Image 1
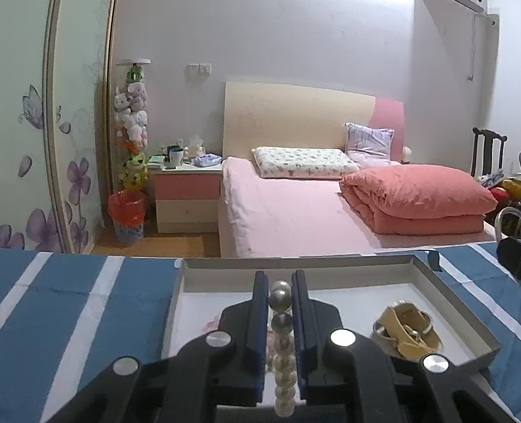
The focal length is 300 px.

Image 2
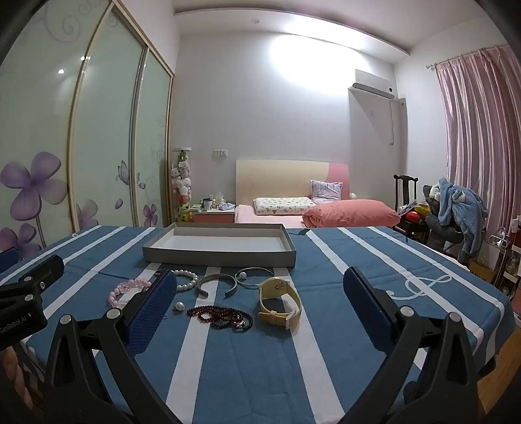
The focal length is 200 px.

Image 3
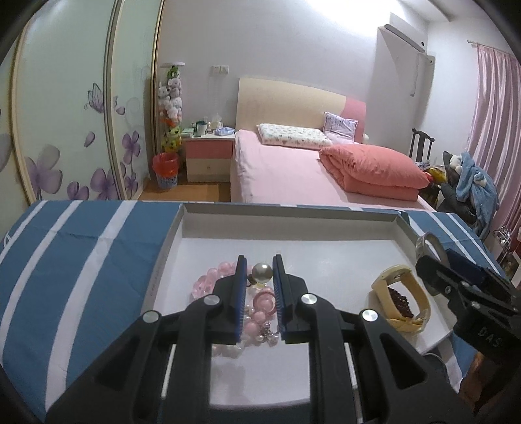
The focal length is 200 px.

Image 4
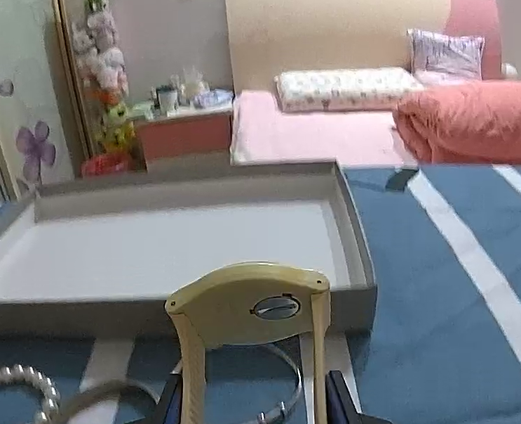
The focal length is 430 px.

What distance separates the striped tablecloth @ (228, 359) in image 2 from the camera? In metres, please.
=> 0.17 m
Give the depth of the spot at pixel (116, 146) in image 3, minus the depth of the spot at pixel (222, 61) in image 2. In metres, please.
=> -1.06 m
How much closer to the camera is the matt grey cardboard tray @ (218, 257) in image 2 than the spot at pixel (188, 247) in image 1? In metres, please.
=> 1.49 m
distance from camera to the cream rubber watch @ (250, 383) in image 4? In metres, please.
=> 0.22 m
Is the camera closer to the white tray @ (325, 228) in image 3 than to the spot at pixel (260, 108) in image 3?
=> Yes
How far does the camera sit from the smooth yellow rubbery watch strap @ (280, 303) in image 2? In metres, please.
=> 0.27 m
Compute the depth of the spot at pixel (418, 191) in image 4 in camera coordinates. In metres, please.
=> 0.42 m
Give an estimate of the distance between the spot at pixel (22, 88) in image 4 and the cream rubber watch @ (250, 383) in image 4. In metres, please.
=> 1.89 m
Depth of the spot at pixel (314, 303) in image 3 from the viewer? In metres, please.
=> 0.07 m
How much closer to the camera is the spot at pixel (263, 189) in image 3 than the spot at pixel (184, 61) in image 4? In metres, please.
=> 1.18 m
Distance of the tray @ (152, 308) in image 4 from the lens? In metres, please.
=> 0.24 m
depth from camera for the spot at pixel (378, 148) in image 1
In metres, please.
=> 2.17 m
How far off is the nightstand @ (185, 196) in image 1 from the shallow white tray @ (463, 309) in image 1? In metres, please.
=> 1.81 m
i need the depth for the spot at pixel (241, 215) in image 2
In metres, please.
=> 2.00 m
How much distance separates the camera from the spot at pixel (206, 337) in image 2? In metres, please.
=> 0.20 m
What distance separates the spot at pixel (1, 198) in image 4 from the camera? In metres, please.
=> 1.51 m
